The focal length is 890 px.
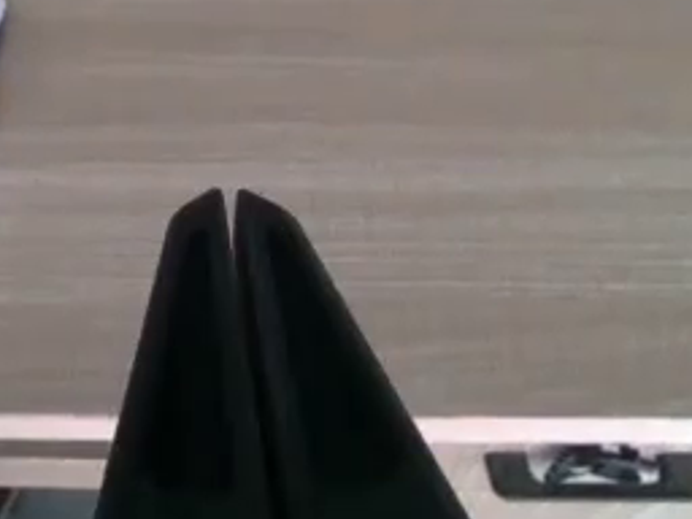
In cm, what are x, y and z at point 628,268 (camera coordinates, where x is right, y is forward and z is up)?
(12.5, 44.2, -0.4)

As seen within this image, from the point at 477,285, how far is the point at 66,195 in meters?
0.198

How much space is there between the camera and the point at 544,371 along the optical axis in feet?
1.336

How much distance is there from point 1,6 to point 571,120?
0.311 m

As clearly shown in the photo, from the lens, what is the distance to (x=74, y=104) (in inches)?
17.46

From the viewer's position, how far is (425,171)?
454mm

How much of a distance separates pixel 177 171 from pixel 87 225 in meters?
0.054

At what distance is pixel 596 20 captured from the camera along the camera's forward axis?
529mm

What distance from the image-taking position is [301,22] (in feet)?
1.633

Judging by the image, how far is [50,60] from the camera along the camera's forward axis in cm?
45.7

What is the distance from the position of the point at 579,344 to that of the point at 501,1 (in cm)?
21.5

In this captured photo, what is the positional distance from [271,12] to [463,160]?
139 mm

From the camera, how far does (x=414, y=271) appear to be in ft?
1.382

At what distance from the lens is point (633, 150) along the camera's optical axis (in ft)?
1.579

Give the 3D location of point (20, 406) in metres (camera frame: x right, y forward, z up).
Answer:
(-0.138, 0.354, -0.063)

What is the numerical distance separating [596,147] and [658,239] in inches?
2.24

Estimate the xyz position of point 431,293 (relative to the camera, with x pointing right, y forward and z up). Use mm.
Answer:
(36, 417, -15)

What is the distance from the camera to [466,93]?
19.10 inches
